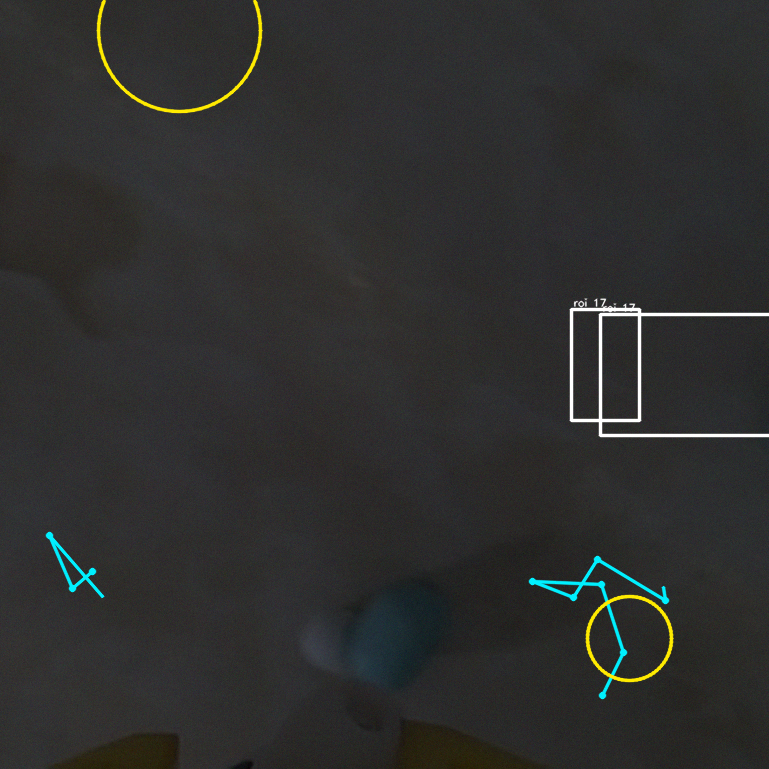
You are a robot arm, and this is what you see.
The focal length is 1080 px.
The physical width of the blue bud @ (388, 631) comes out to 0.7 inches.
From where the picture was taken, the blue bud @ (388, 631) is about 7.8 inches away.
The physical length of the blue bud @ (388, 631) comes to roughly 1.1 inches.
